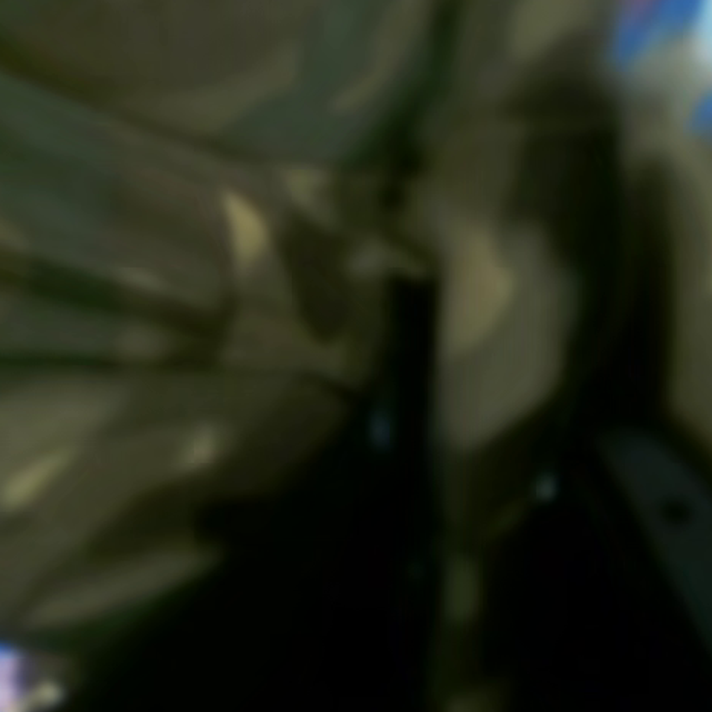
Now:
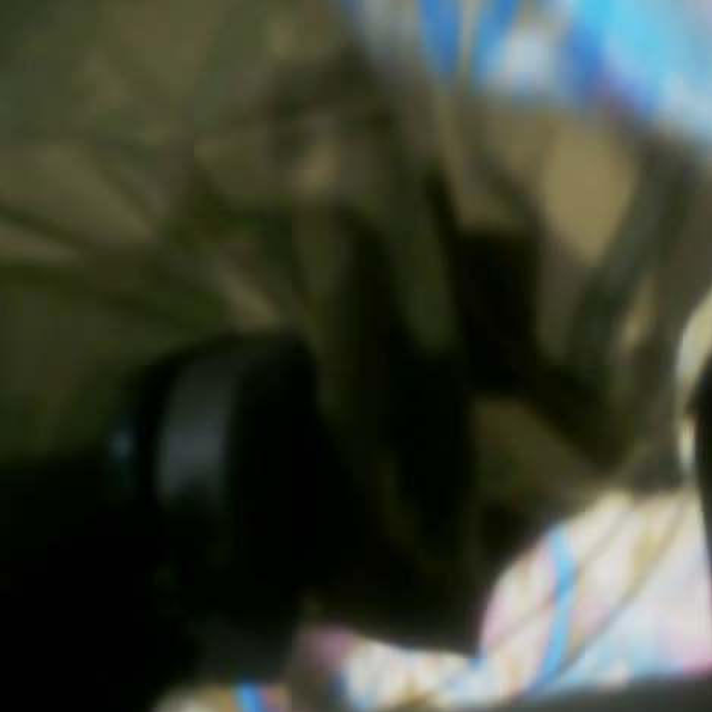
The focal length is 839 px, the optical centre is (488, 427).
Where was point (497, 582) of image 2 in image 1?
out of view
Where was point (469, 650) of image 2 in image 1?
out of view
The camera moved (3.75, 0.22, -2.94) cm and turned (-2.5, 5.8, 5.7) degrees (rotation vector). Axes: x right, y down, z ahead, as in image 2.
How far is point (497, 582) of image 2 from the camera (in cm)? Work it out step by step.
Match in image 1: out of view, so can't triangulate
Depth by eye ≈ 21.3 cm
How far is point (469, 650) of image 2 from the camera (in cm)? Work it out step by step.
Match in image 1: out of view, so can't triangulate
Depth by eye ≈ 21.9 cm
